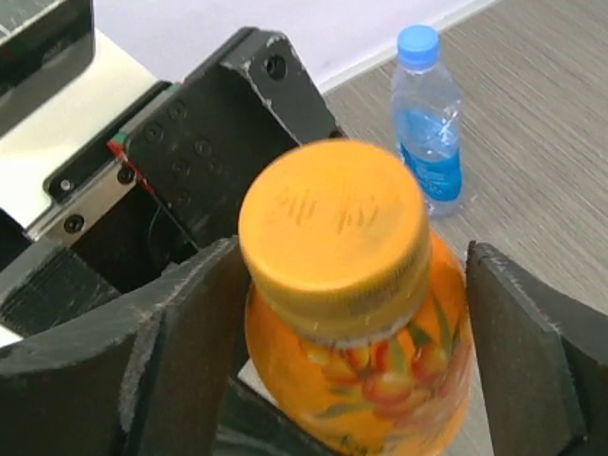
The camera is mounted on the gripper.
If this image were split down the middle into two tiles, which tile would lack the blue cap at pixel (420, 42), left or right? left
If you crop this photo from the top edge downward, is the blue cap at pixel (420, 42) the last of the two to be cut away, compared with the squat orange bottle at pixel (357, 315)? no
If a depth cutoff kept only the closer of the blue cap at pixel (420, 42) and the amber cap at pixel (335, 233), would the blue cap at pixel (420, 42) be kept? no
